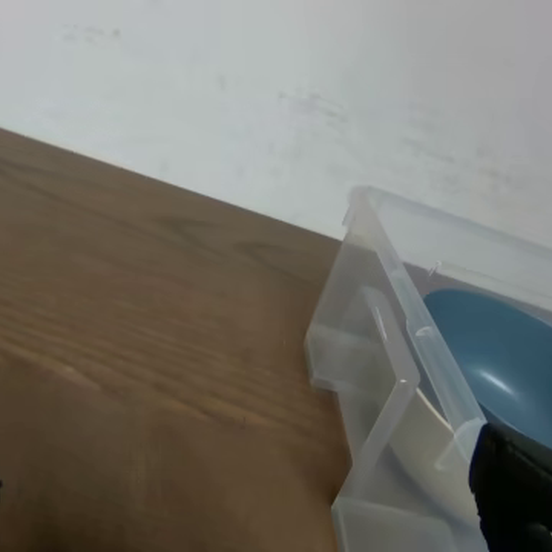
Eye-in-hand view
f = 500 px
the container at pixel <382, 331> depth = 11 inches
the blue bowl at pixel <542, 376> distance from viewpoint = 14 inches
the container at pixel <382, 331> L-R distance from jaws = 3 inches to the right
fingertip-to-blue bowl at pixel <542, 376> lateral offset = 9 inches to the right
